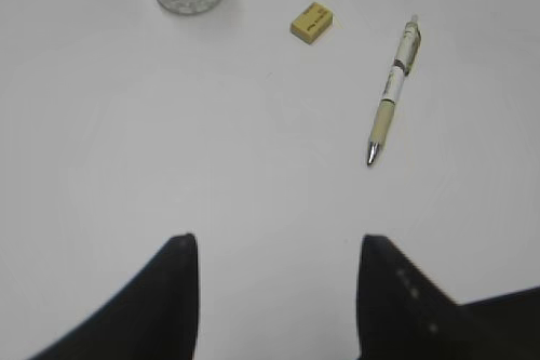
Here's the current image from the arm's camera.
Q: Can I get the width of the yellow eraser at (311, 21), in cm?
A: 2.3 cm, roughly.
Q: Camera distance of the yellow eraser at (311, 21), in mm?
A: Its depth is about 432 mm.
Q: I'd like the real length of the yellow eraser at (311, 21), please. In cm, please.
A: About 3.5 cm, I think.
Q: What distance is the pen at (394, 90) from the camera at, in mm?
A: 403 mm from the camera.
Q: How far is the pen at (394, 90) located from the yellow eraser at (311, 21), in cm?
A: Somewhere around 8.9 cm.
